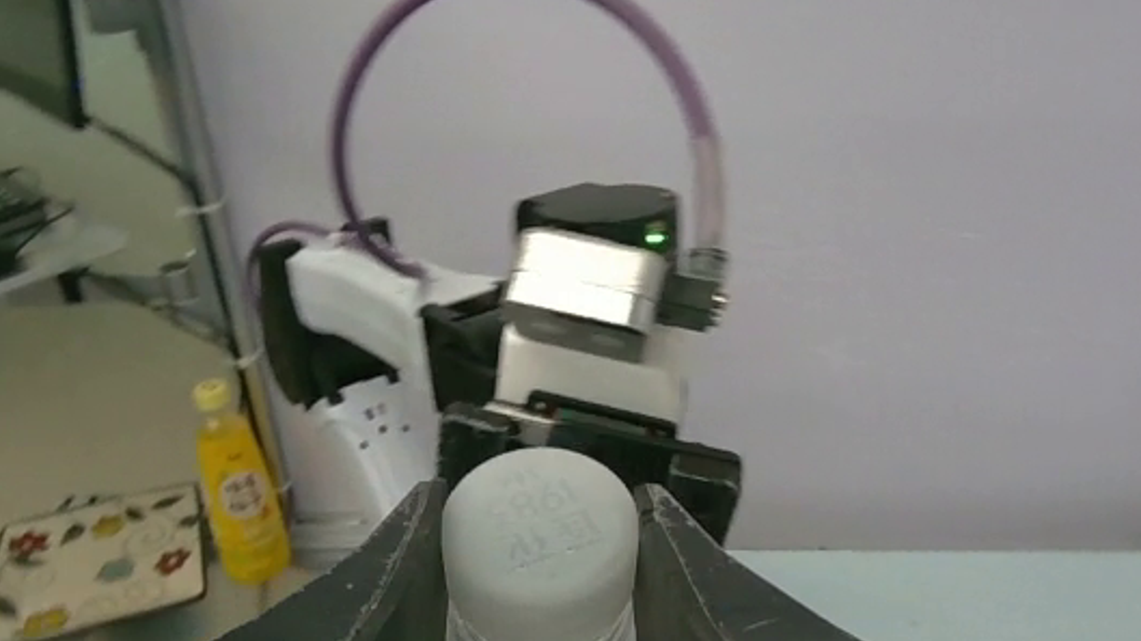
Viewing this image upside down (turned, not mirrored), which side of the yellow drink bottle at (236, 482) is the white cap at (538, 525) on, left or right?
Left
Slicing the image top to bottom at a point between the yellow drink bottle at (236, 482) and the white cap at (538, 525), would the yellow drink bottle at (236, 482) be in the right or left half?
Left
